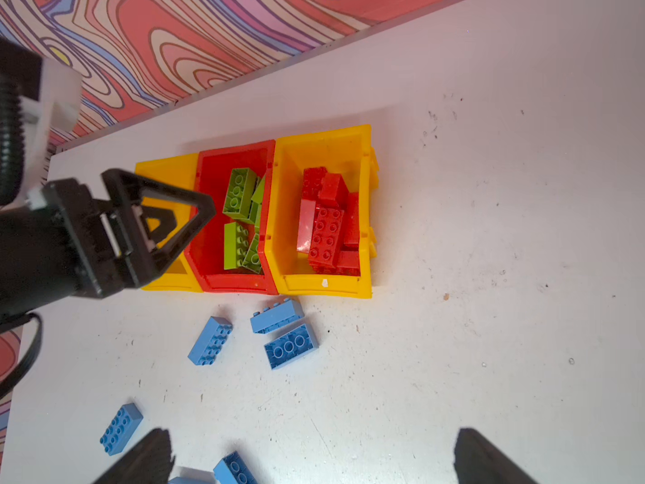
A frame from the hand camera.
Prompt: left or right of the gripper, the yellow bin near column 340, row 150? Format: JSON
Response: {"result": "right"}

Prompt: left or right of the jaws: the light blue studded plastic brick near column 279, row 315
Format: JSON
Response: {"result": "left"}

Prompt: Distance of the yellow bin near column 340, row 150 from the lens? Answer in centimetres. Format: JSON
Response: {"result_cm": 38.0}

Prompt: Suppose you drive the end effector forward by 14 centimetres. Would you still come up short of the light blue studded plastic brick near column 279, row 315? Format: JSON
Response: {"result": true}

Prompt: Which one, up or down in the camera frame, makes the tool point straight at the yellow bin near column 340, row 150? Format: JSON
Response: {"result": "up"}

